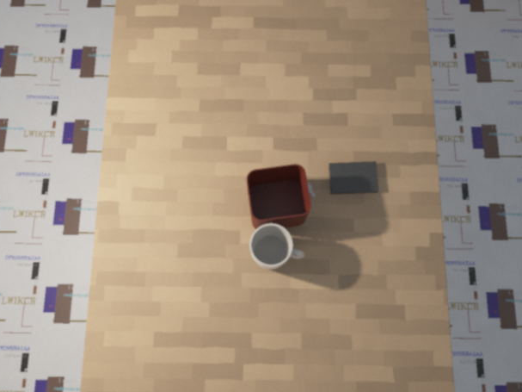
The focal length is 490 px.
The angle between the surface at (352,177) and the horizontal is 0 degrees.
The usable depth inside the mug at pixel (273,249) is 105 mm.
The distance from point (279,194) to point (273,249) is 138 mm.
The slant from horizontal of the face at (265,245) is 0 degrees.
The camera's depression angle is 76 degrees.
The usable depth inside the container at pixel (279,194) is 121 mm.
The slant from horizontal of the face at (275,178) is 89 degrees.
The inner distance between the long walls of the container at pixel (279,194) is 113 mm.
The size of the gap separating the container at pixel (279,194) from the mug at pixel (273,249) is 6 mm.
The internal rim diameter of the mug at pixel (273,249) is 86 mm.
